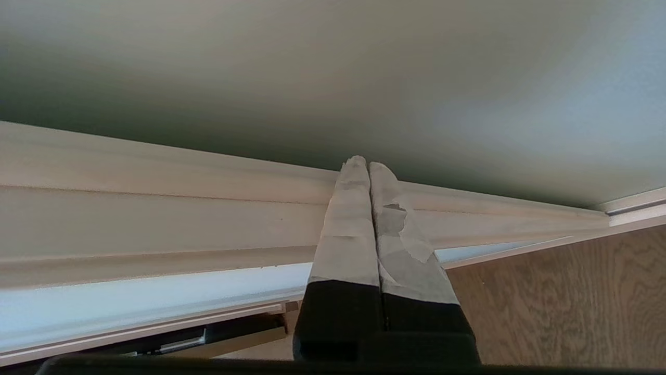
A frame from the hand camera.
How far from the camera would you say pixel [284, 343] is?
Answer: The camera is 130.8 cm from pixel [284, 343].
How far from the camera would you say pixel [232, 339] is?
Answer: The camera is 118.8 cm from pixel [232, 339].
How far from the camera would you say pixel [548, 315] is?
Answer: The camera is 71.8 cm from pixel [548, 315].
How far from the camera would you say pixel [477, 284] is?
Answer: The camera is 82.9 cm from pixel [477, 284].
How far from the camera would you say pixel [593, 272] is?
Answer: The camera is 67.2 cm from pixel [593, 272].
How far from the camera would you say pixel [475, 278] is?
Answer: The camera is 83.4 cm from pixel [475, 278].
